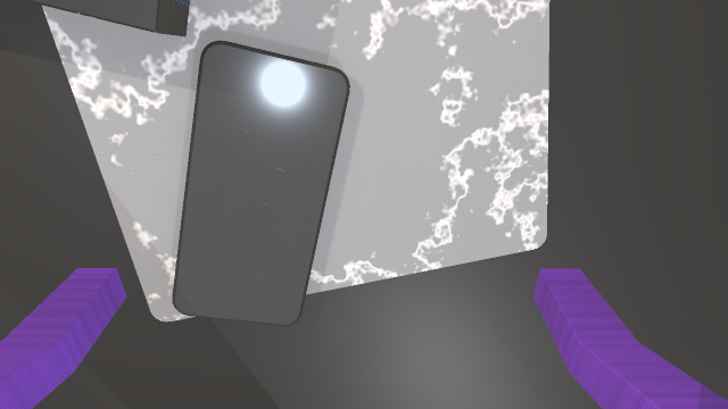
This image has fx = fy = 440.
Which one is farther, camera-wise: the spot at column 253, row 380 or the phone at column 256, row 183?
The spot at column 253, row 380

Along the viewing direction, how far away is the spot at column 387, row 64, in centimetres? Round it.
About 24 centimetres

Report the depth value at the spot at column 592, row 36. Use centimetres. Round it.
About 25 centimetres

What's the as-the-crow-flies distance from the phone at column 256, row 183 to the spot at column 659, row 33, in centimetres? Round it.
About 25 centimetres

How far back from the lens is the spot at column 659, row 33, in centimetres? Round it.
About 26 centimetres

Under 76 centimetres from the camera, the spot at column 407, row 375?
Yes

